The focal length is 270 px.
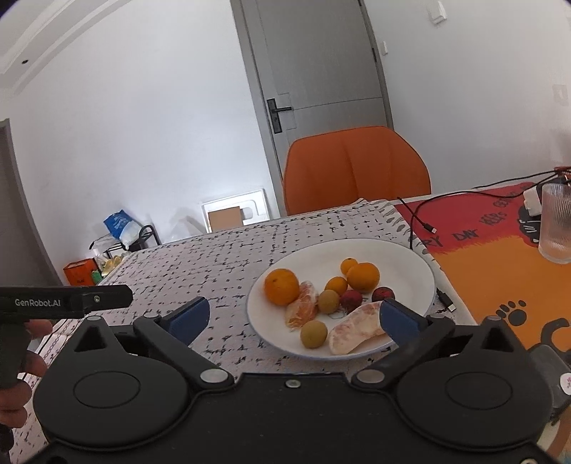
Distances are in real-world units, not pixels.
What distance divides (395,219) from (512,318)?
28.7cm

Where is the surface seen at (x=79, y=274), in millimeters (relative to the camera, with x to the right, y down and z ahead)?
(-2062, 373, 1938)

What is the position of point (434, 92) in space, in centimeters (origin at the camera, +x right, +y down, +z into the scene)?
(65.3, -66.3, 97.7)

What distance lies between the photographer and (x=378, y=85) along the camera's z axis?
60.05 inches

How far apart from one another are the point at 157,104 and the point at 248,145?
75.9cm

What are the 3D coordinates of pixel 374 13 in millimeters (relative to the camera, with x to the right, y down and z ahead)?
(519, -1416, 1191)

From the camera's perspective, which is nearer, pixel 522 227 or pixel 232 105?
pixel 522 227

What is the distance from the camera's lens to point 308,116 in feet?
5.321

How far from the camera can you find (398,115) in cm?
149.8

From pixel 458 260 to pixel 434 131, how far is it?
1059 millimetres

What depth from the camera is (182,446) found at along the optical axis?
33 mm

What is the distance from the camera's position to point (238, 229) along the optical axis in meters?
0.613

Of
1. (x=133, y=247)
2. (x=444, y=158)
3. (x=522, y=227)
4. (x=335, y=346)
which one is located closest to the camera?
(x=335, y=346)

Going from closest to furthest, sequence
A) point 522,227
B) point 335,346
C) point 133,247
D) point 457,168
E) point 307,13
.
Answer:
point 335,346 → point 522,227 → point 457,168 → point 307,13 → point 133,247

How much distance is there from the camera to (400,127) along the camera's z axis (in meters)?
1.519

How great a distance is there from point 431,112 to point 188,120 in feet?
4.960

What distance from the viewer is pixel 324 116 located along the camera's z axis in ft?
5.316

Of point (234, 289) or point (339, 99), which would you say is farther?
point (339, 99)

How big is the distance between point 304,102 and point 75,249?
2501mm

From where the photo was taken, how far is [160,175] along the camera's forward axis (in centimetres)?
177.2

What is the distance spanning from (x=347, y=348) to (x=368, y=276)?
9.9 cm

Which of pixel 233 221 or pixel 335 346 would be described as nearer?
pixel 335 346

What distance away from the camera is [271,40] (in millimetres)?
1402
